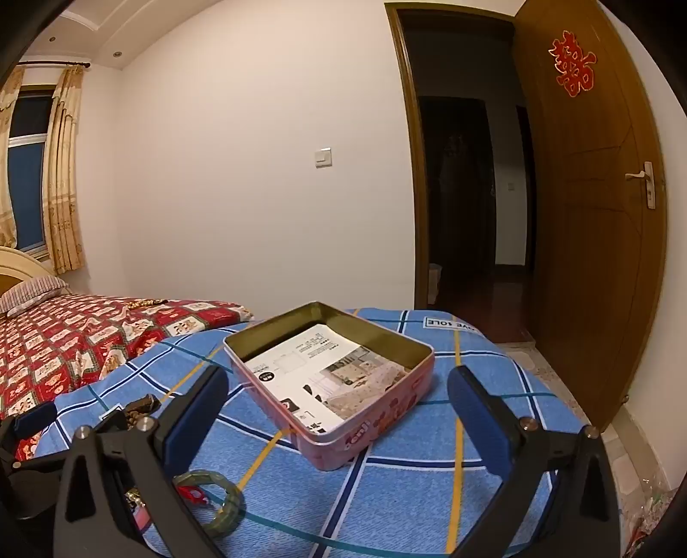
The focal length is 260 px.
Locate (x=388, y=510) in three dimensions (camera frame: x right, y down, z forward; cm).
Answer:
(3.5, 14.4, 12.7)

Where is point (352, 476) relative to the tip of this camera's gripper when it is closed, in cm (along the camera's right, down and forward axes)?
(1.2, 10.0, 3.3)

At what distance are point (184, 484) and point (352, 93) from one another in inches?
57.53

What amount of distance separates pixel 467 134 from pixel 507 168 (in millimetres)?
569

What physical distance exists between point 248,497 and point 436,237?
2.80 meters

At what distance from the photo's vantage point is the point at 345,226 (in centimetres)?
127.7

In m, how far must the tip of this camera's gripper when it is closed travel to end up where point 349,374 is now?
0.16

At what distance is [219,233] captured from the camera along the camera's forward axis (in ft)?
4.69

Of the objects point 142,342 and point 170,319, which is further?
point 170,319

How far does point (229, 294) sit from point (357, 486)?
1.56 m

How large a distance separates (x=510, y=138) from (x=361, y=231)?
7.785ft

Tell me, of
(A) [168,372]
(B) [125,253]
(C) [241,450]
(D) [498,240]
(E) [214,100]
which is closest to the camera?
(C) [241,450]

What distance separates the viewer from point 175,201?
1420 mm

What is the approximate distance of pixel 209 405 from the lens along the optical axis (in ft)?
0.28

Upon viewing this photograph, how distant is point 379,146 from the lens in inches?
43.57

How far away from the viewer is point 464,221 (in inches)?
97.23

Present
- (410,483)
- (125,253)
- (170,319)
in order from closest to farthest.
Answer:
(410,483) → (170,319) → (125,253)

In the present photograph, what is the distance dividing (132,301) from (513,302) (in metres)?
2.54

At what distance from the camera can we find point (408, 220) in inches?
47.19

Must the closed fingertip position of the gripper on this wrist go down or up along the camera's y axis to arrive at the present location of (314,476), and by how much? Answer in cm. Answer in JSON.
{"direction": "down", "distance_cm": 10.3}

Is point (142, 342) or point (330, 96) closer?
point (142, 342)

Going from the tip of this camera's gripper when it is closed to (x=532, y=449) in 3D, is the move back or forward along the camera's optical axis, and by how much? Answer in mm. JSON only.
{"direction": "back", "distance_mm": 81}

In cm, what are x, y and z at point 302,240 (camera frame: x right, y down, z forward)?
(-17.1, -27.5, 134.2)

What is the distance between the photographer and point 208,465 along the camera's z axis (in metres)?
0.17

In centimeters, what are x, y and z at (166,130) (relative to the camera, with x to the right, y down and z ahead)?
(-116.3, -112.0, 127.0)

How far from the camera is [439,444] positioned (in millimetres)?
176

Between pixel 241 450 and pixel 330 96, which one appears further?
pixel 330 96
